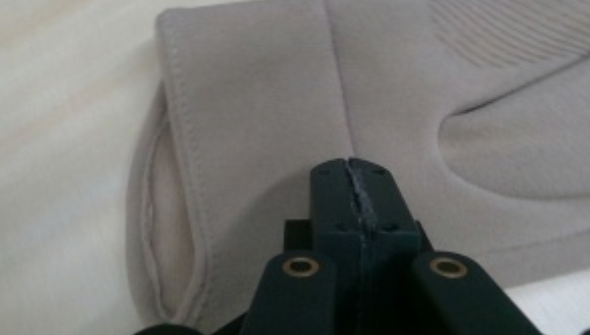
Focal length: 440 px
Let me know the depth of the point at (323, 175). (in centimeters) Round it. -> 9cm
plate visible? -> No
